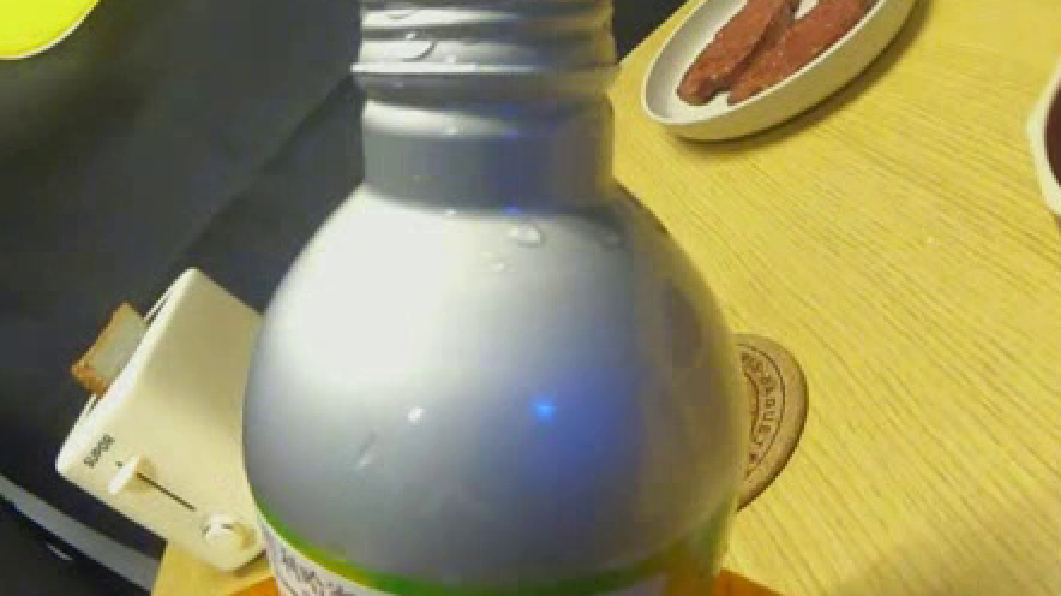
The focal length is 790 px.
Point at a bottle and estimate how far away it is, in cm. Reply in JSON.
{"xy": [495, 392], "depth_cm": 7.5}
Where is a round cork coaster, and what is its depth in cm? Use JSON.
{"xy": [774, 373], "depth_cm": 27.7}
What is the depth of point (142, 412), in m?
0.407
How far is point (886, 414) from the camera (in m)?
0.229
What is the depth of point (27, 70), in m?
0.664
